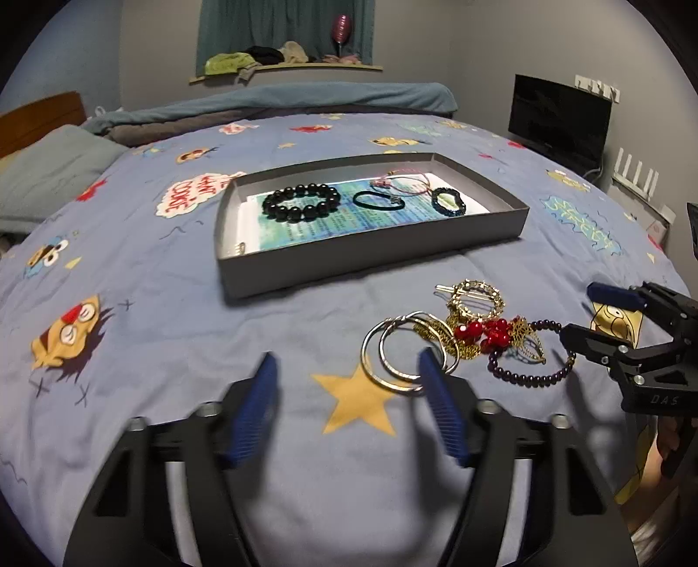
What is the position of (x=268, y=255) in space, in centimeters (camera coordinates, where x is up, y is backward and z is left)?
(2.1, -16.8, 5.3)

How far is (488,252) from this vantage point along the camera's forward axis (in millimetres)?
220

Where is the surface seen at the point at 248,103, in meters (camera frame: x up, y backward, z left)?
(0.765, -0.861, 0.414)

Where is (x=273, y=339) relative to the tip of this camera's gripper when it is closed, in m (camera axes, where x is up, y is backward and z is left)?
(0.004, -0.025, 0.045)

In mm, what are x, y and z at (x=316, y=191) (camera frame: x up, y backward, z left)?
(118, -311, 40)

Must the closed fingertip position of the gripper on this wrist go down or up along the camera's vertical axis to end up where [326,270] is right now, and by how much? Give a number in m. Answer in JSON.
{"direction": "up", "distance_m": 0.048}

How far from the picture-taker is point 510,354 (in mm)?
143

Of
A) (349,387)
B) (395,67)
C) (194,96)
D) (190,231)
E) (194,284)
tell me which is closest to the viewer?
(349,387)

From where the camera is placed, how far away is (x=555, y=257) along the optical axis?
0.218 metres

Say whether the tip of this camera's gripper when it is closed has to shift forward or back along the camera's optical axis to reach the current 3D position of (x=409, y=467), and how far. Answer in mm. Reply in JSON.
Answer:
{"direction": "back", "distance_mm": 27}

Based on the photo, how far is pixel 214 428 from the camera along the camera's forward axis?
0.065m

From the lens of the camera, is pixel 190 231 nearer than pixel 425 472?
No

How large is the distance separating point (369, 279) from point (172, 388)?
151 mm

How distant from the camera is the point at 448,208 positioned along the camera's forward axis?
0.941 feet

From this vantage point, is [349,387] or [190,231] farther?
[190,231]

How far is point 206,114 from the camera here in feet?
2.671

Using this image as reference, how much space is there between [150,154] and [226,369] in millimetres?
827

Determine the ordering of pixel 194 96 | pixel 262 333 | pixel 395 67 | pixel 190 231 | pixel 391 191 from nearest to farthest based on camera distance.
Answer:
pixel 262 333
pixel 190 231
pixel 391 191
pixel 194 96
pixel 395 67

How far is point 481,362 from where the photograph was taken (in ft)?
0.470

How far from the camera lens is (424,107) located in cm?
102.9

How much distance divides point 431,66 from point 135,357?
2.840 m

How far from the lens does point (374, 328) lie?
16.1 centimetres

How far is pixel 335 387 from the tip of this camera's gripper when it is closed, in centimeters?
2.0

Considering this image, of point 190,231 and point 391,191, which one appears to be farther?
point 391,191

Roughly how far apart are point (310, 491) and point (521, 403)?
0.123 m

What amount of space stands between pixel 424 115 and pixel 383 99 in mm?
207

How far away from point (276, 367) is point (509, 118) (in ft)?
6.729
